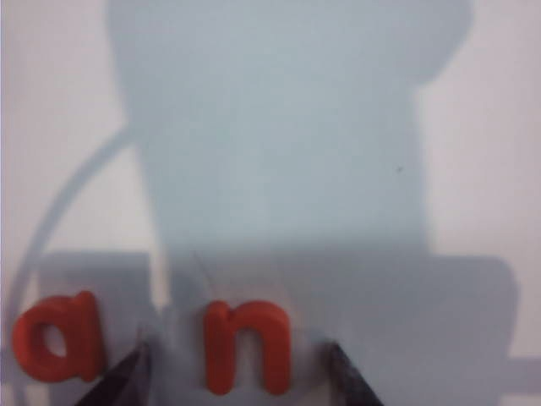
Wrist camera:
How far does the magnet near (59, 339) sit to either side of the jaws?
Answer: Left: 1.8 inches
